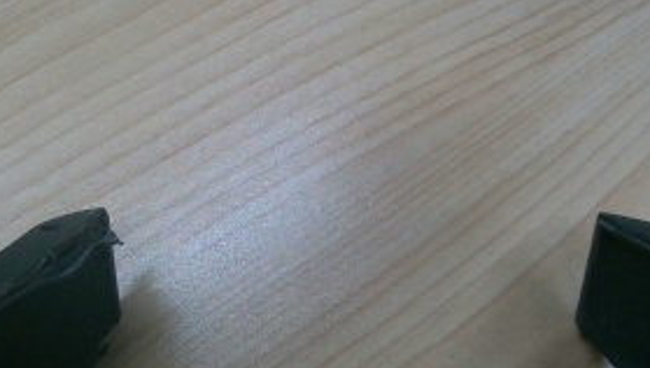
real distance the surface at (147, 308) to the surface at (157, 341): 7 millimetres
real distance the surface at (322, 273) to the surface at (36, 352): 55 millimetres
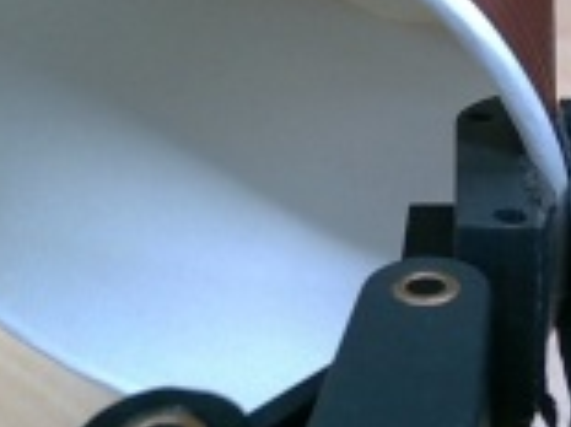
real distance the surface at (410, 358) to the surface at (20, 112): 104 millimetres
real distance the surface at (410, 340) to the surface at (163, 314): 104 millimetres
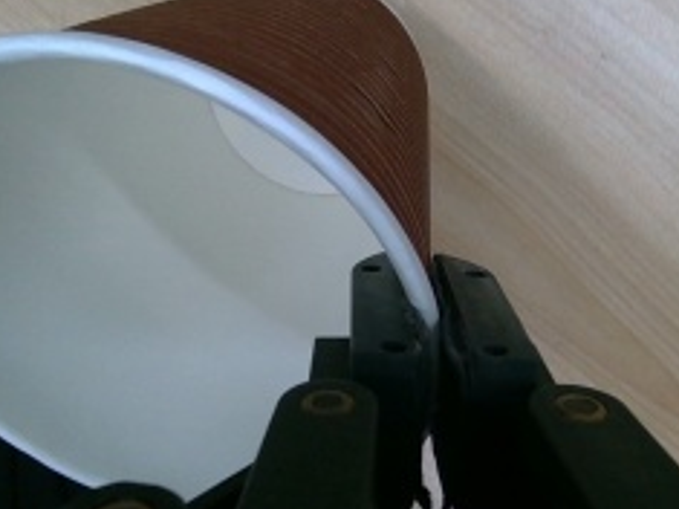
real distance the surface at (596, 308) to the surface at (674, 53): 81 millimetres
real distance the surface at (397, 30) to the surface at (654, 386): 140 millimetres
